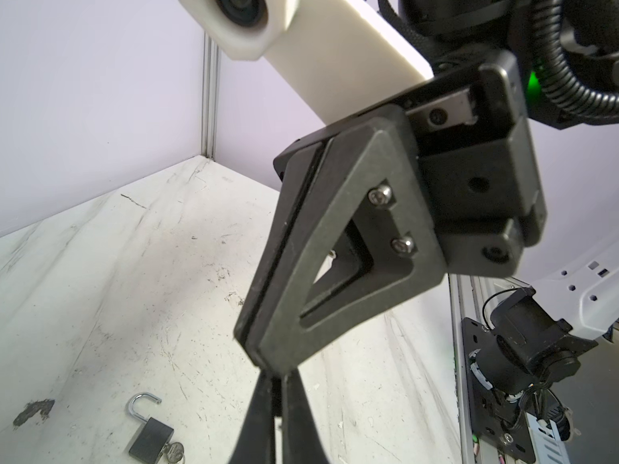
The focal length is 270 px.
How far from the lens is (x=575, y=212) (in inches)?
23.84

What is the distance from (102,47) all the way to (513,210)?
0.622m

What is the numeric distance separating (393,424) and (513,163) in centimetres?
36.0

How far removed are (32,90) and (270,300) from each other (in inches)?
21.40

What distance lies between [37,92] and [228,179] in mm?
392

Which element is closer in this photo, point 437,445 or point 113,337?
point 113,337

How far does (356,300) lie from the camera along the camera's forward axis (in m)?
0.099

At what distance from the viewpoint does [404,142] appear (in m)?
0.097

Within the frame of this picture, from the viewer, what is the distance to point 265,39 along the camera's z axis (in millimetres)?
95

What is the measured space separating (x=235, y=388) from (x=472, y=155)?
339mm

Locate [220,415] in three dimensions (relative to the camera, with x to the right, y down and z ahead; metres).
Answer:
(-0.102, 0.194, 0.299)

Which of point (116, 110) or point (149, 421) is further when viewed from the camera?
point (116, 110)

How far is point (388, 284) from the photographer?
10.5 centimetres

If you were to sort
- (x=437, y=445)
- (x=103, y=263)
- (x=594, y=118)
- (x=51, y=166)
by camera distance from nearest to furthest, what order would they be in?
(x=594, y=118), (x=437, y=445), (x=103, y=263), (x=51, y=166)

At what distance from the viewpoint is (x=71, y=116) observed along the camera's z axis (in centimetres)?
42.8

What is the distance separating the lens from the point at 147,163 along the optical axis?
61.6 cm

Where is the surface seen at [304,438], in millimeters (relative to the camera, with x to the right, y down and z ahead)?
(-1, 46, 65)

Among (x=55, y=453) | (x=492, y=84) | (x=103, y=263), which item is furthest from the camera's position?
(x=103, y=263)

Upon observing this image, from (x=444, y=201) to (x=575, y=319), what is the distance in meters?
0.368

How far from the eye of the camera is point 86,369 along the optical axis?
289 mm

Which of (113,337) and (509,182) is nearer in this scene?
(509,182)

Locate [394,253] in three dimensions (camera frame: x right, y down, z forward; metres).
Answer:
(0.032, 0.008, 0.108)

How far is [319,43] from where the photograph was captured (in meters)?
0.098
